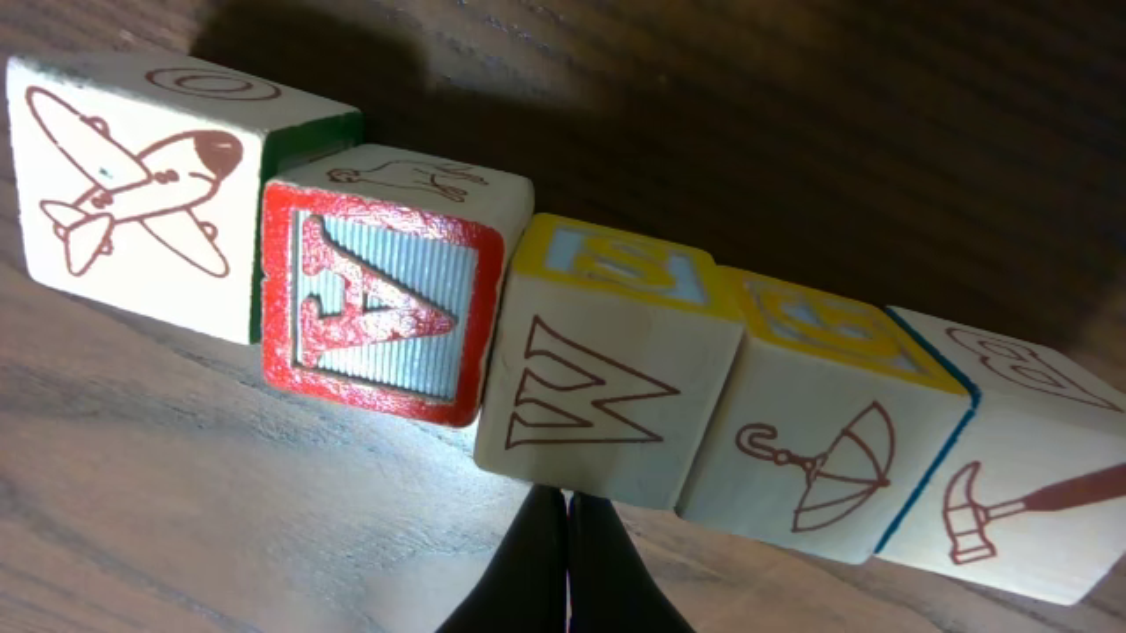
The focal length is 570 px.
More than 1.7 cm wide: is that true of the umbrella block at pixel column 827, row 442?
Yes.

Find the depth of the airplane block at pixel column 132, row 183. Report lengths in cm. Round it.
6

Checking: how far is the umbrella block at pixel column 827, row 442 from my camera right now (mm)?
73

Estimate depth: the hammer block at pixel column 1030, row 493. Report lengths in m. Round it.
0.07

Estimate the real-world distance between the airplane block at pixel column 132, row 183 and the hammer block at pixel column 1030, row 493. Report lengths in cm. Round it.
12

